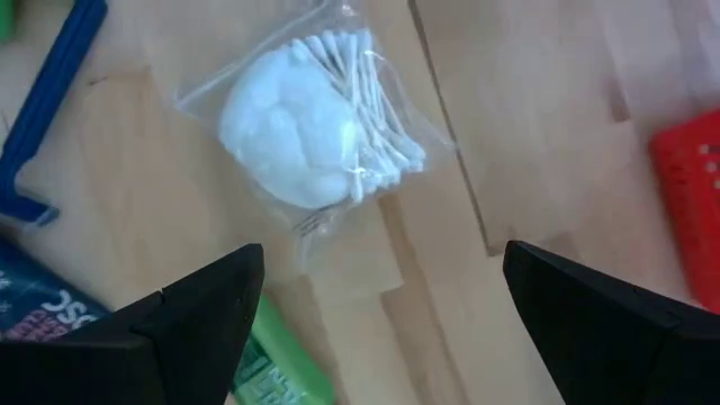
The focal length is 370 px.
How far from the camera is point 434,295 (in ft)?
0.59

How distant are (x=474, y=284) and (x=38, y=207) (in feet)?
0.70

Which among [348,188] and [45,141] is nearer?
[348,188]

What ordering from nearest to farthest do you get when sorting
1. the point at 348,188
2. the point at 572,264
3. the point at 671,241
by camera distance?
1. the point at 572,264
2. the point at 348,188
3. the point at 671,241

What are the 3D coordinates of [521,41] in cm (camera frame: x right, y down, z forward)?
(8.0, -7.8, 17.8)

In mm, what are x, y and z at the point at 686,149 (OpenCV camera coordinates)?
(139, -22, 153)

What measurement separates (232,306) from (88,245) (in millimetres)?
142

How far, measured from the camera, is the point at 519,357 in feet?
0.59

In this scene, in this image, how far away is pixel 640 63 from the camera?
0.18m

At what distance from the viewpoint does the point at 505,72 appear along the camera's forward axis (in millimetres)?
178

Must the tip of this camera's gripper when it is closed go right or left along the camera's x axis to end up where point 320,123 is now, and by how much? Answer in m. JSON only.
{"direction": "left", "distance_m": 0.026}

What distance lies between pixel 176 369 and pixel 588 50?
0.21 metres

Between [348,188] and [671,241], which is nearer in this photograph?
[348,188]

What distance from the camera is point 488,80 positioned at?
179 millimetres

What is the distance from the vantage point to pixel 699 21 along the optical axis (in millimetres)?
177

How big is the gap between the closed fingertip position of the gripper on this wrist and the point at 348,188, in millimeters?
55

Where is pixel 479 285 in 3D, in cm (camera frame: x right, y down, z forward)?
(5.9, 4.1, 18.0)

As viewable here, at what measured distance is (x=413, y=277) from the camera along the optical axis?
18.0 cm

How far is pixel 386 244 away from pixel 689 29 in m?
0.18

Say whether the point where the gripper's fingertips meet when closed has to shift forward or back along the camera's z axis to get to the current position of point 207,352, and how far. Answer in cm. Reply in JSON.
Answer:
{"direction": "back", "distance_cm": 3.4}

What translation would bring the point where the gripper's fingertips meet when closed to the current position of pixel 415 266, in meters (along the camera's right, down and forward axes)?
(0.017, 0.013, 0.071)

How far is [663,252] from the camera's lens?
0.584 ft

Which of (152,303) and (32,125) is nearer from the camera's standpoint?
(152,303)

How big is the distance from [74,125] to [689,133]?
279mm

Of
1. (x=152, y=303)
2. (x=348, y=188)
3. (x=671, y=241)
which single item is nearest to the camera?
(x=152, y=303)

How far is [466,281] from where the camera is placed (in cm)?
18.0

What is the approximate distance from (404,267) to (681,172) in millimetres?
130
